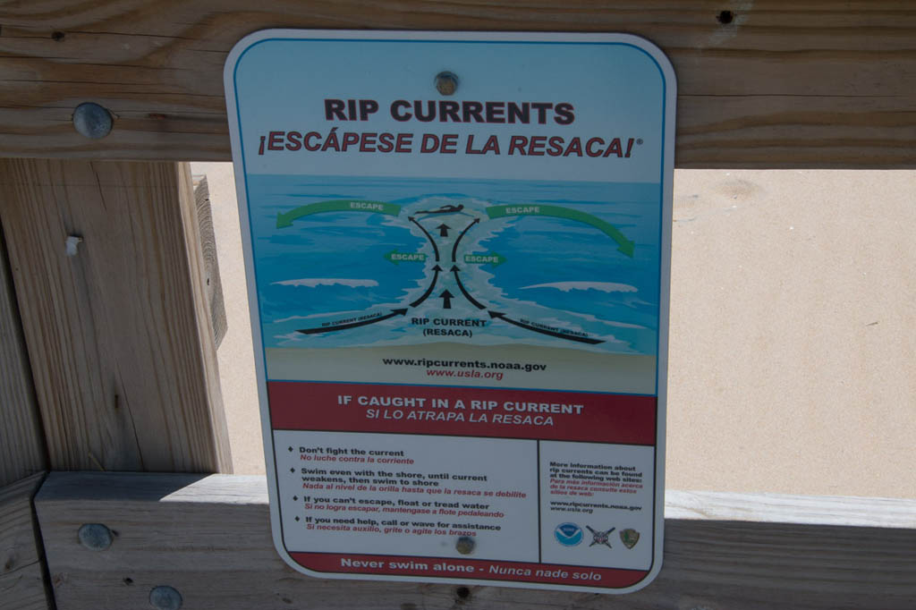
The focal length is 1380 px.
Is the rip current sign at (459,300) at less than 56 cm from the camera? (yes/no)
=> No
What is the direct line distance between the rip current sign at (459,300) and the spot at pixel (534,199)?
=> 10 cm
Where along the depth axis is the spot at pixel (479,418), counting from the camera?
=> 109 cm
